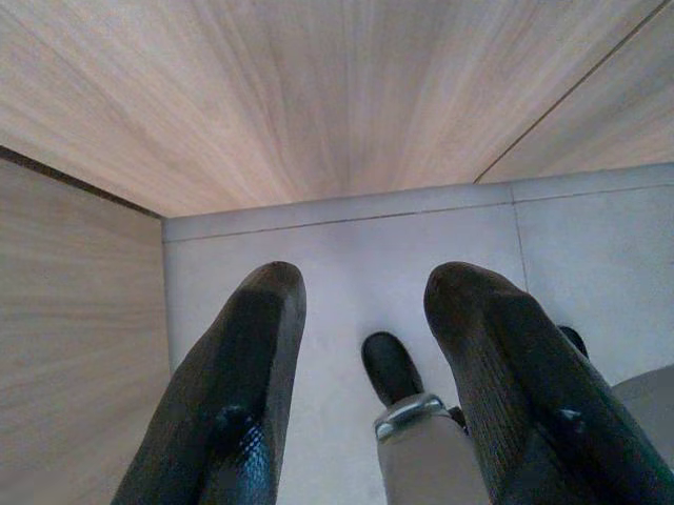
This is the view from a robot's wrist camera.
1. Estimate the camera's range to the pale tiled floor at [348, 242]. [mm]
approximately 692 millimetres
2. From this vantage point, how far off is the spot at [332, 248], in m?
approximately 0.692 metres
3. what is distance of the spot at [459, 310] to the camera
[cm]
approximately 8.4 centimetres
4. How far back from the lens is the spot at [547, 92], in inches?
approximately 14.2 inches
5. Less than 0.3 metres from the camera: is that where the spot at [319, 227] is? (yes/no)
no
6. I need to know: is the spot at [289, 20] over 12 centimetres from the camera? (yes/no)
yes
